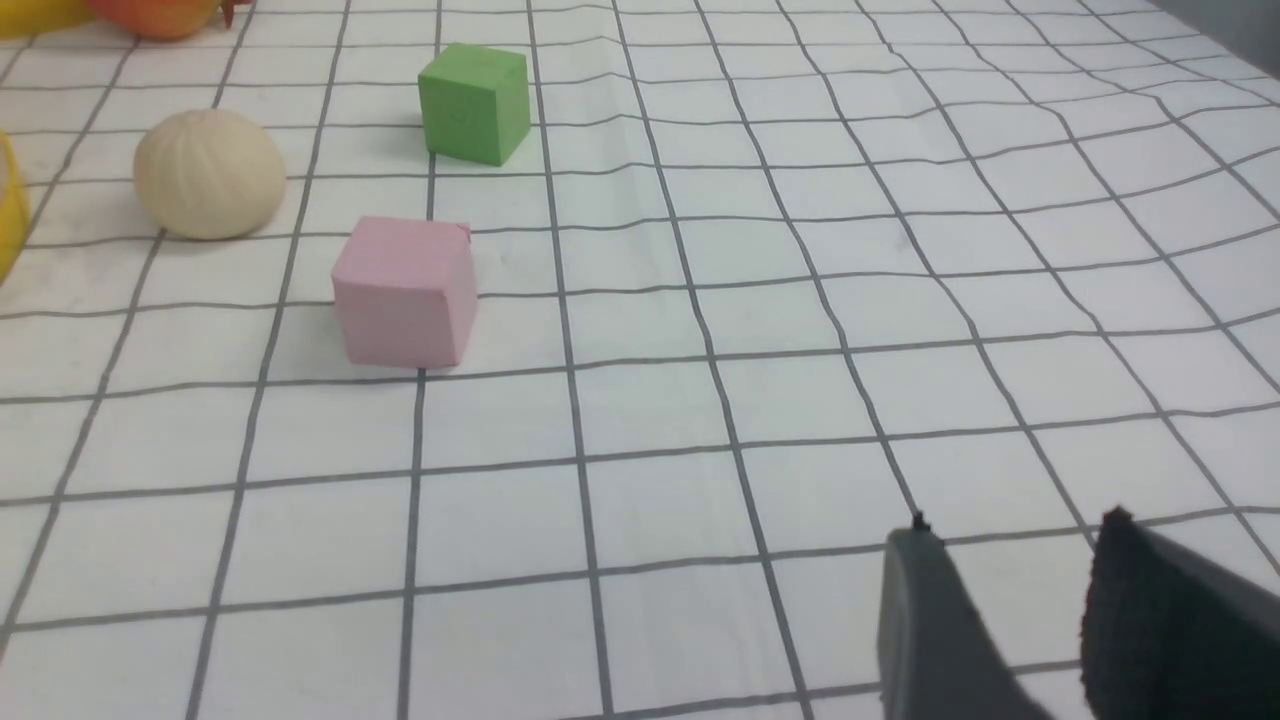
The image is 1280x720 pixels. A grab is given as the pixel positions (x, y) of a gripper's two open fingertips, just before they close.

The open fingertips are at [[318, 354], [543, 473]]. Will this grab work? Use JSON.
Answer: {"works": false, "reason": "slips"}

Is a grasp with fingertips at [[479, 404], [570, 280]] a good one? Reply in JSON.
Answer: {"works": false, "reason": "misses"}

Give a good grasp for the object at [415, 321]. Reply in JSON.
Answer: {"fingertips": [[325, 308], [502, 320]]}

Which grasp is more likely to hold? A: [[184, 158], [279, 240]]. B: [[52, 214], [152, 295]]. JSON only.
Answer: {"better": "A", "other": "misses"}

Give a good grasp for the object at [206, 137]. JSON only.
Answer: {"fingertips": [[127, 252], [315, 160]]}

